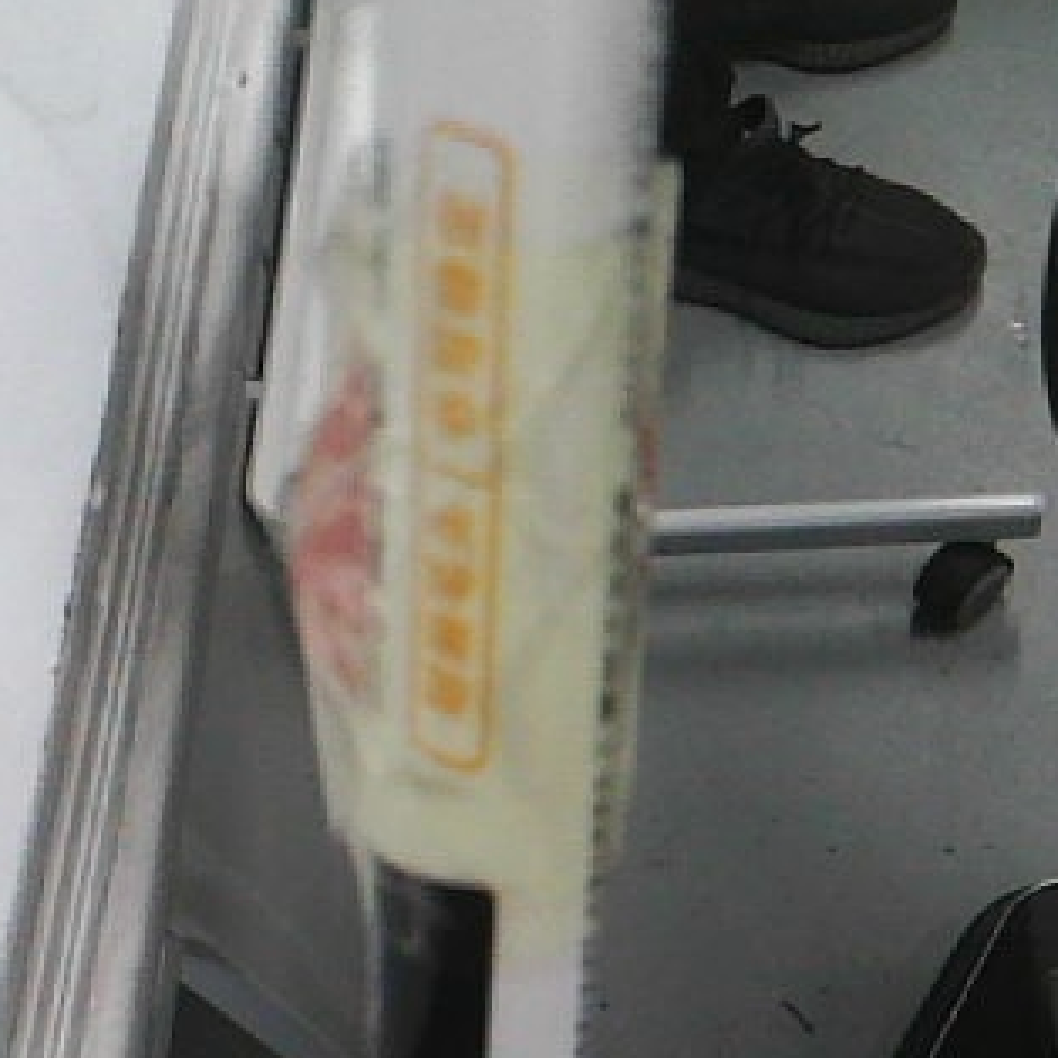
> To keep a napkin apart from the dark shoe, which side of the photo, right or left, should it be placed on?
left
> To keep the dark shoe in the shot while discarding one half, right or left, which half goes?
left
> Rotating the picture 90 degrees counterclockwise, which would sit farther right, the dark shoe or the caster wheel?
the caster wheel
